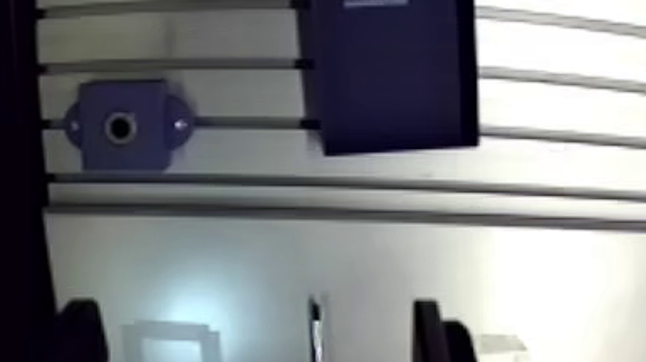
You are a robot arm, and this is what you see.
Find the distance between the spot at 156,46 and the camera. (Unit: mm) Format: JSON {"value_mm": 524}
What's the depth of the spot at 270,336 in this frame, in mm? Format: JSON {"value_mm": 577}
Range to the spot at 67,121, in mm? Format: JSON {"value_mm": 533}
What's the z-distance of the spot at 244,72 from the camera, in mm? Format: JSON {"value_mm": 528}
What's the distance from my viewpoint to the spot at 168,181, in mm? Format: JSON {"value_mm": 558}
